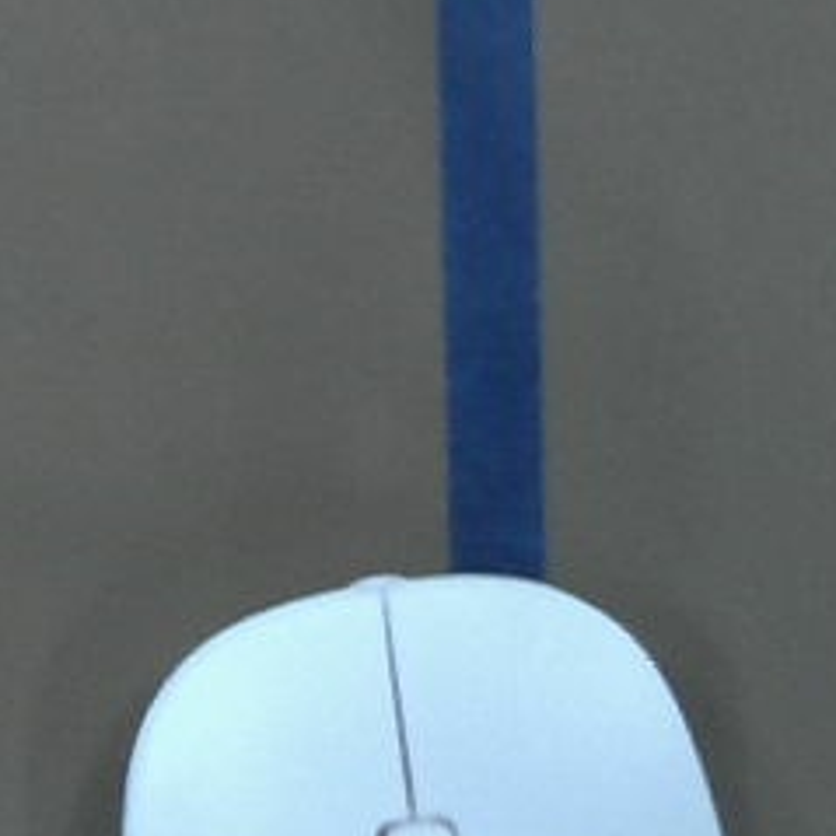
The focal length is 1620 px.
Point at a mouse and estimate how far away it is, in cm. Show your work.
Pixel: (421, 809)
Endpoints: (124, 804), (711, 804)
Size in pixels = 711 − 124 = 587 px
Physical size ≈ 5.2 cm
Depth = focal length × physical size / size in pixels = 1620 × 5.2 / 587 = 14.4 cm
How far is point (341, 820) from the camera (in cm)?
14.1
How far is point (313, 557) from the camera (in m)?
0.168
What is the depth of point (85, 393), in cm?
16.7
